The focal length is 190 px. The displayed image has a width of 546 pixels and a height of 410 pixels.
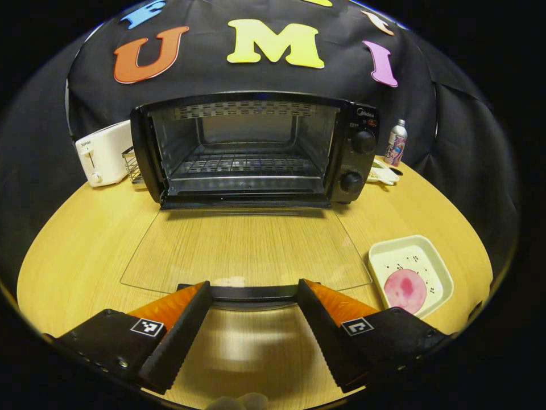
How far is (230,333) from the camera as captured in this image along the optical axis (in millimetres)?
121

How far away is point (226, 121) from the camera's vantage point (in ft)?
1.26

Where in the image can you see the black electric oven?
(257, 148)

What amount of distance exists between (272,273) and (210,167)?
0.23 meters

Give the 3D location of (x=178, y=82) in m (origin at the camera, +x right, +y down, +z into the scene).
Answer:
(-0.279, -0.440, 0.387)

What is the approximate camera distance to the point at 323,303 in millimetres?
102

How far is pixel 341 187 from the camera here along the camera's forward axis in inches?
9.96

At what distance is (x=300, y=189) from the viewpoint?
261 mm

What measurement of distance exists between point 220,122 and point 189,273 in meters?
0.38

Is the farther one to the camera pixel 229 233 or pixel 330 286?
pixel 229 233

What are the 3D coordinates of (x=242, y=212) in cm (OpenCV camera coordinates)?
(-4.6, 1.2, 26.6)

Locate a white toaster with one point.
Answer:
(101,154)

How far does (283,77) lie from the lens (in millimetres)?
440

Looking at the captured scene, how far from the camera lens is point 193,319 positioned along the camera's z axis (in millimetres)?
87

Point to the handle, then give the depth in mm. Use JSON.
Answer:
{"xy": [253, 293], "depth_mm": 149}

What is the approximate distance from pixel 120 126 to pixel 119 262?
0.37m

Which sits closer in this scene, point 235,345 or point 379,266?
point 235,345

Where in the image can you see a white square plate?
(431, 256)

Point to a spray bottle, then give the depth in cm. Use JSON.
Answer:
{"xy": [396, 142], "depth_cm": 43.6}

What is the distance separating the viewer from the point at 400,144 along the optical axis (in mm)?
434

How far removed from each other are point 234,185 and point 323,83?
20.89 inches
